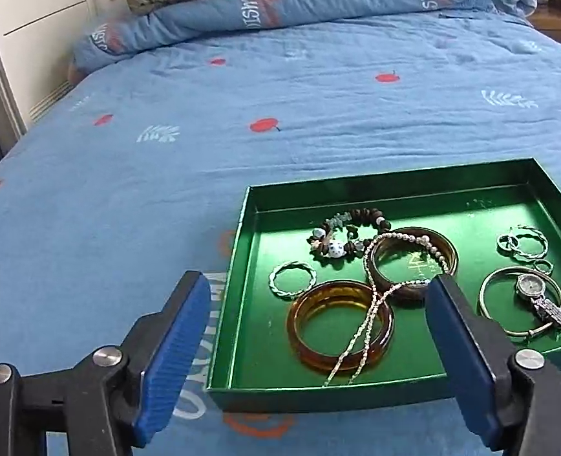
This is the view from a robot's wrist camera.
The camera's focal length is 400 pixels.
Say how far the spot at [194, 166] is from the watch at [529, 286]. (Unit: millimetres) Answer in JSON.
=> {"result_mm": 418}
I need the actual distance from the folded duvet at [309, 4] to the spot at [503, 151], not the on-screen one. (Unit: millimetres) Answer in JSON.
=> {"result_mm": 845}
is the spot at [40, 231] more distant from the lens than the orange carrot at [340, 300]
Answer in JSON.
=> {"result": null}
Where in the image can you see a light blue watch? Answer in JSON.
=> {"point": null}
